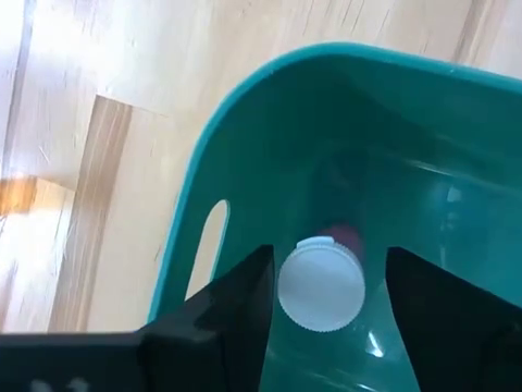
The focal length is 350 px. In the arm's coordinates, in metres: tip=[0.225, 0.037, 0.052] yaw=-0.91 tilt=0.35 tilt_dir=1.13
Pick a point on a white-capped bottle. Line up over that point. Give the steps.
White-capped bottle: pixel (320, 286)
Spot straight below the gripper: (332, 260)
Offset right in the image: about -0.004 m
Offset up in the image: about -0.006 m
Image right, in the arm's axes = (cos(yaw), sin(yaw)) = (cos(-0.91), sin(-0.91)) = (0.614, -0.790)
Image up, in the arm's axes = (-sin(yaw), cos(yaw)) = (0.790, 0.614)
Move = offset right * image right + offset up * image up = -0.004 * (0.614, -0.790) + (-0.006) * (0.790, 0.614) = (-0.007, -0.001) m
Target = tip + move = (0.225, 0.037) + (-0.007, -0.001) = (0.218, 0.036) m
Distance to move = sqrt((-0.007)^2 + (-0.001)^2) = 0.007 m
Lined up to begin with (within 0.02 m)? 0.007 < 0.02, so yes
